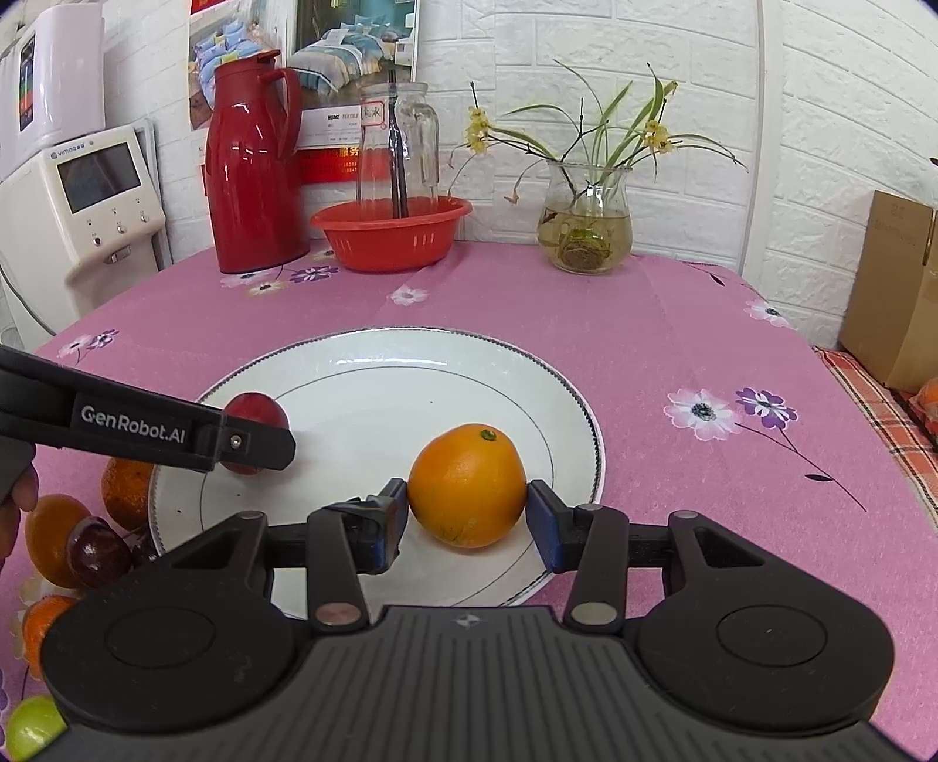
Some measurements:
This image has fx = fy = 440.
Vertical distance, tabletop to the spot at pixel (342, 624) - 91 millimeters
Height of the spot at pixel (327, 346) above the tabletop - 29 millimeters
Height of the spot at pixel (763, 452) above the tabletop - 0 millimeters
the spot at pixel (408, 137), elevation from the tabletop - 144 millimeters
